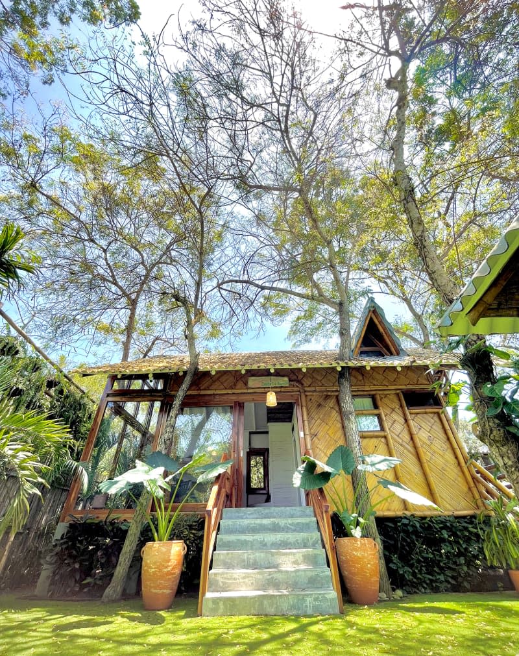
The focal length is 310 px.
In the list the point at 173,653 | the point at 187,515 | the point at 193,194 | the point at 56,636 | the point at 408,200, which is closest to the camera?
the point at 173,653

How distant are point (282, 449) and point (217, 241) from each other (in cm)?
610

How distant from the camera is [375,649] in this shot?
2.12 metres

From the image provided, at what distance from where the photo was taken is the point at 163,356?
912 cm

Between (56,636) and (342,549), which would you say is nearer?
(56,636)

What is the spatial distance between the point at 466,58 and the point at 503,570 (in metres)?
8.23

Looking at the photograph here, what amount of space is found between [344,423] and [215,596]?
329cm

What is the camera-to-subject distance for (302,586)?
11.1ft

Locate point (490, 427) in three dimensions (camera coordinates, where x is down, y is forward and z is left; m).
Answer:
(0.86, 2.65, -1.99)

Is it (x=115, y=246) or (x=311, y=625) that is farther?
(x=115, y=246)

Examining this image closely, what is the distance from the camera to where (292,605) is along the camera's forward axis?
3084 millimetres

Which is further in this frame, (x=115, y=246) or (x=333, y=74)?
(x=115, y=246)

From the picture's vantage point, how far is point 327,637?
7.86 feet

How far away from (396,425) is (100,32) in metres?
8.41

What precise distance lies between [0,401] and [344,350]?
5.46 m

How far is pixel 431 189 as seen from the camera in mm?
6387

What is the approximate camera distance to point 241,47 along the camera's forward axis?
5.11m

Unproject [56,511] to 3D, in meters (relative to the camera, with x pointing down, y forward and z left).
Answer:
(3.45, 5.76, 3.81)

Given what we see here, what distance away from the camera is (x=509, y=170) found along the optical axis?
602 cm

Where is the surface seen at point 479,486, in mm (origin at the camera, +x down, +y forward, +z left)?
(2889, 5578, -4004)

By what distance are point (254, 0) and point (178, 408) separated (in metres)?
6.65

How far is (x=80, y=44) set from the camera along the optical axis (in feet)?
15.3

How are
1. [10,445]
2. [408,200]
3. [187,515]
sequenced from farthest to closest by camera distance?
[187,515]
[408,200]
[10,445]
